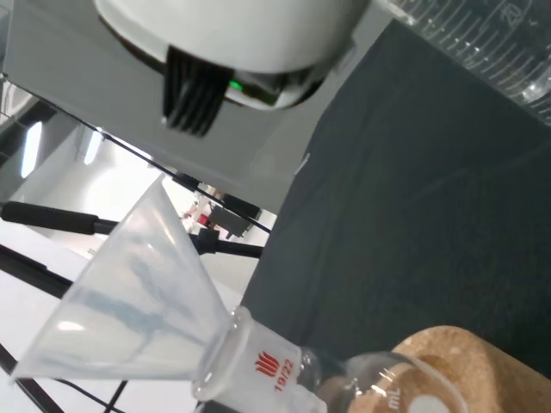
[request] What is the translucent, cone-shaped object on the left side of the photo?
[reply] A funnel
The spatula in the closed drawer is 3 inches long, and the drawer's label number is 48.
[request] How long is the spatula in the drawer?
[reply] The spatula is 3 inches long.
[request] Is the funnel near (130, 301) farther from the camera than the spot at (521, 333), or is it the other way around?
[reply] spot at (521, 333)
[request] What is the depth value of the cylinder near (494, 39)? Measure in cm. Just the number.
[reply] 13.4
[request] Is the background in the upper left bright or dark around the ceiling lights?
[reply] Bright
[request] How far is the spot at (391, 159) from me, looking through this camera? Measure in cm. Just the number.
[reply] 41.6
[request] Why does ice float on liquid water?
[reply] Ice floats because it is less dense than liquid water.
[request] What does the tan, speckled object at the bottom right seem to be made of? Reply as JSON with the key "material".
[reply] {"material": "cork"}
